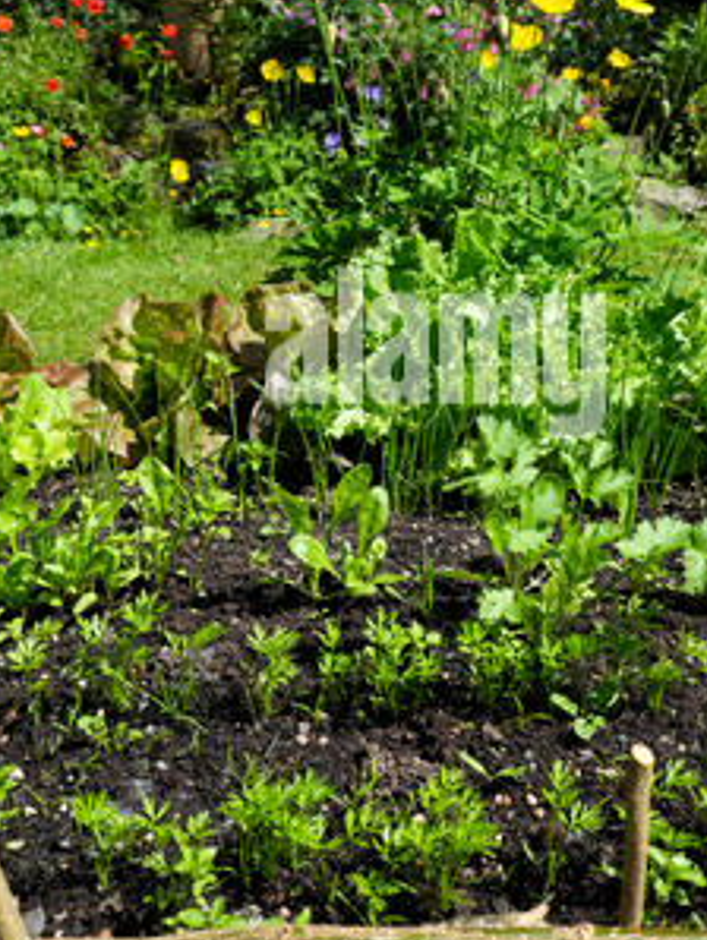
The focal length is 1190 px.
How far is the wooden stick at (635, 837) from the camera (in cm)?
132.9
